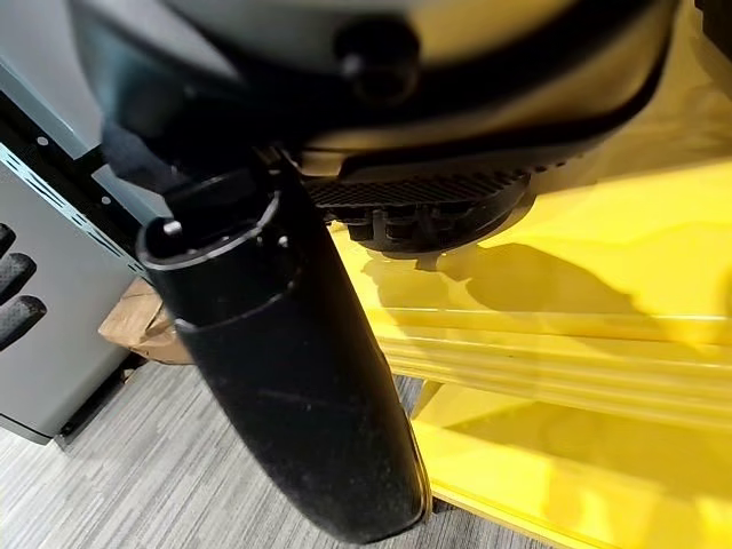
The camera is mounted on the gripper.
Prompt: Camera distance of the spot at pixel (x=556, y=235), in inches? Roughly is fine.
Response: 7

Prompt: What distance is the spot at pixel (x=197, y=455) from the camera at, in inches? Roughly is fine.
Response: 44

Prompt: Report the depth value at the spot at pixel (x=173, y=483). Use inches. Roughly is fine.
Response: 43

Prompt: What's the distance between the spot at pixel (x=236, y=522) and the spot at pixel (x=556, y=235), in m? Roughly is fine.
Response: 1.02

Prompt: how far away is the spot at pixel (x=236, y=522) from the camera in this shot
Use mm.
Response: 871

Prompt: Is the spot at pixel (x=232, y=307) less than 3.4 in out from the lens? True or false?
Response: True

